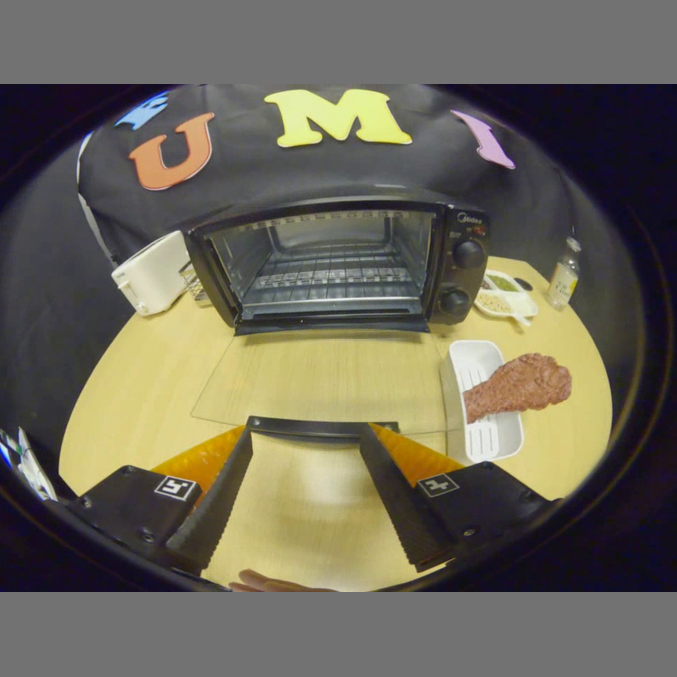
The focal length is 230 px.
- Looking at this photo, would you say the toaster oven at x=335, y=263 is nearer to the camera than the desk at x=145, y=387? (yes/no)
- No.
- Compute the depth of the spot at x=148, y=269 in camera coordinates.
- ~34 cm.
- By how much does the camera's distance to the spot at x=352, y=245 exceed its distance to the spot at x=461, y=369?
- ~20 cm.
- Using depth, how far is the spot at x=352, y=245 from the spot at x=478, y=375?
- ~37 cm.
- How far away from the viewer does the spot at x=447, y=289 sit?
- ~24 cm.
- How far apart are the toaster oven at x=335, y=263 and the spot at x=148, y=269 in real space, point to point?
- ~40 cm.
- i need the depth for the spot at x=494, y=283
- ~38 cm.
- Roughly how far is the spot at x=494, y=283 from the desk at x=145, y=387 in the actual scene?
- ~69 cm.
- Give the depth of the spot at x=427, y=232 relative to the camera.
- ~22 cm.
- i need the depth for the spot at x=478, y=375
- ~23 cm.
